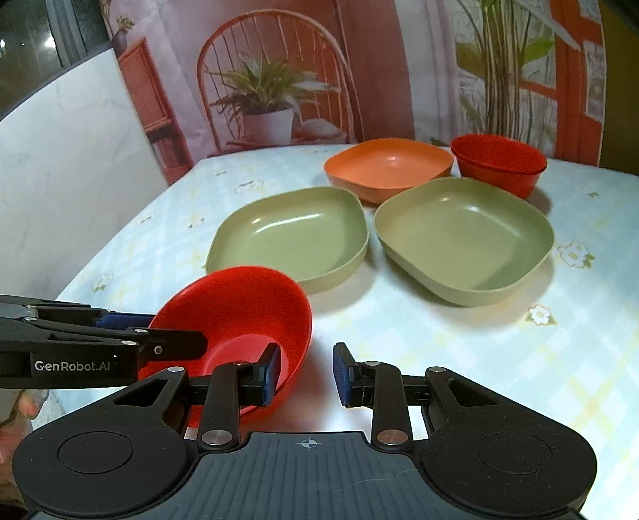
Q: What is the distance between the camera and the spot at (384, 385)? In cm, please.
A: 8.4 centimeters
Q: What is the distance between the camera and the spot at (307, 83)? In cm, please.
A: 52.1 centimeters
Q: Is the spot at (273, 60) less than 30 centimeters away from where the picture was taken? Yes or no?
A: no
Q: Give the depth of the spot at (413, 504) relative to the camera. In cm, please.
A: 4.1 centimeters
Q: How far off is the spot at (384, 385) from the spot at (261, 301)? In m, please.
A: 0.123 meters
